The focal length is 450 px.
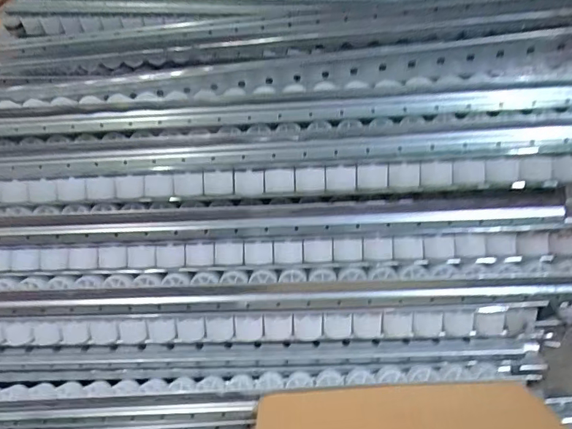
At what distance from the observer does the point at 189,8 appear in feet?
2.495

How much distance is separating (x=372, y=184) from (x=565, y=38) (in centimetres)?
32.2

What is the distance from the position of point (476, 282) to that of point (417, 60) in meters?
0.291

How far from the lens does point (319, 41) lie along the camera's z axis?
2.077 ft

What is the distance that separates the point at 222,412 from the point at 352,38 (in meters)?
0.522

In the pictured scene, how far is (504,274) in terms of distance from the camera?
53.9cm

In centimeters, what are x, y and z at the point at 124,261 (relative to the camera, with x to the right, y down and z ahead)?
(-19.9, 5.8, 54.6)

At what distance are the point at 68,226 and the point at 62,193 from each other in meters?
0.043

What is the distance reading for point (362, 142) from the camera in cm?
52.9

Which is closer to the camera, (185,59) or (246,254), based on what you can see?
(246,254)

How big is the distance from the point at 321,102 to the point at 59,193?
341 mm

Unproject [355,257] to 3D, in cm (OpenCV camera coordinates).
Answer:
(8.3, 5.1, 54.4)

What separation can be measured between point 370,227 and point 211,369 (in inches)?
10.23

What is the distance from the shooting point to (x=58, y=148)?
558 millimetres

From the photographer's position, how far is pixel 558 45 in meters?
0.584

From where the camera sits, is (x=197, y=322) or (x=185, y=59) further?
(x=185, y=59)

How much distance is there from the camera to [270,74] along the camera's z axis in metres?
0.594

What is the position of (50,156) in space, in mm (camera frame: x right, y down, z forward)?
(-298, -73, 559)

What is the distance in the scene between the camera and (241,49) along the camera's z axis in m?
0.663

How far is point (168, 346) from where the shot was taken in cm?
55.3
